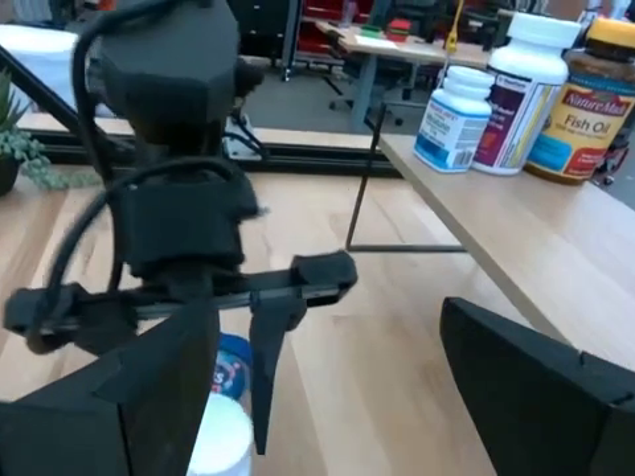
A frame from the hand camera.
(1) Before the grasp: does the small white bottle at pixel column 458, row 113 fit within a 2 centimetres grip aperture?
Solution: No.
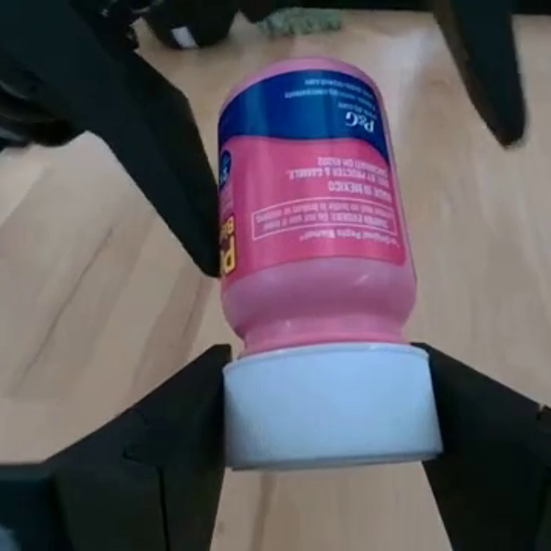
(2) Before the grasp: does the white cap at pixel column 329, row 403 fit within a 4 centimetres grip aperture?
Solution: Yes.
